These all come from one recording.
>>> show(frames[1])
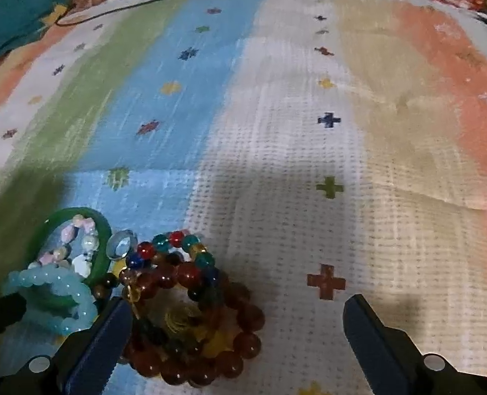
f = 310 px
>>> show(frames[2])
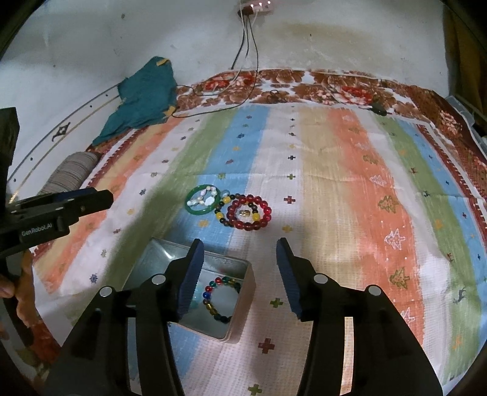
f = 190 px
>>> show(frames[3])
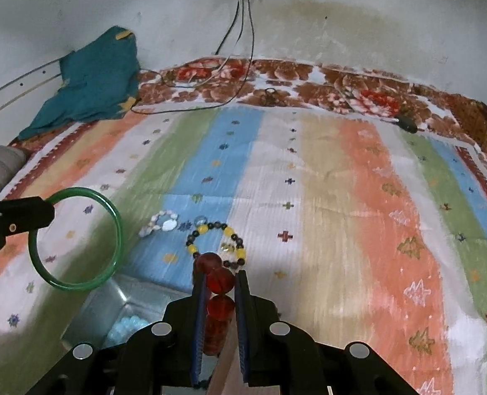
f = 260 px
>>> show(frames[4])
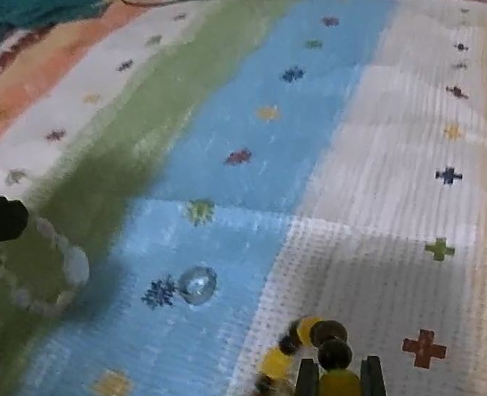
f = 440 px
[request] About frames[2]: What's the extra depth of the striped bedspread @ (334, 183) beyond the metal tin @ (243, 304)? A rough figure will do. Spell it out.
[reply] six inches
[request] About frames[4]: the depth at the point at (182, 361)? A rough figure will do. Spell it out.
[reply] eight inches
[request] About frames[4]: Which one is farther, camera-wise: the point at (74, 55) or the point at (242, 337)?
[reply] the point at (74, 55)
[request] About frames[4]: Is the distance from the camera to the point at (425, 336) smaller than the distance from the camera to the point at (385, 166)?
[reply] yes
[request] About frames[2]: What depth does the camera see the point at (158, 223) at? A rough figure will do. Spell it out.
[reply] thirteen inches
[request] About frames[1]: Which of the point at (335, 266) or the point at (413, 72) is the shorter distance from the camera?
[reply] the point at (335, 266)
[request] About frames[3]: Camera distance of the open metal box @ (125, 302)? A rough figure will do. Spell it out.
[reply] ten inches
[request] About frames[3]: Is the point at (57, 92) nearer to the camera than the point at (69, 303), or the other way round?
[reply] the point at (69, 303)
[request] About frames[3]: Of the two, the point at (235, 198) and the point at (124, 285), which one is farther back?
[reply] the point at (235, 198)
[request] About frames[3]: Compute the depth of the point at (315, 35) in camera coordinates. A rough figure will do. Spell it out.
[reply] thirty-one inches
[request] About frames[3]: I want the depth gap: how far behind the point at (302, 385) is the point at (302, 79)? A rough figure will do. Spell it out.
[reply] thirty inches
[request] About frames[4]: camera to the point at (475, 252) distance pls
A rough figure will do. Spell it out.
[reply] eight inches
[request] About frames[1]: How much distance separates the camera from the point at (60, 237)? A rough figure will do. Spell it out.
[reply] seven inches
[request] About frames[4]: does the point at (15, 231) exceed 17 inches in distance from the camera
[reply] no
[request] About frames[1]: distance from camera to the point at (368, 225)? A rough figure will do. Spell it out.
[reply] six inches
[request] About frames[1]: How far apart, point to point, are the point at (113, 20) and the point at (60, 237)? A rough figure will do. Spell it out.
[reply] fifteen inches
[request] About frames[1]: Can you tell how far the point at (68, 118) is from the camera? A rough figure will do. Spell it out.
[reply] ten inches
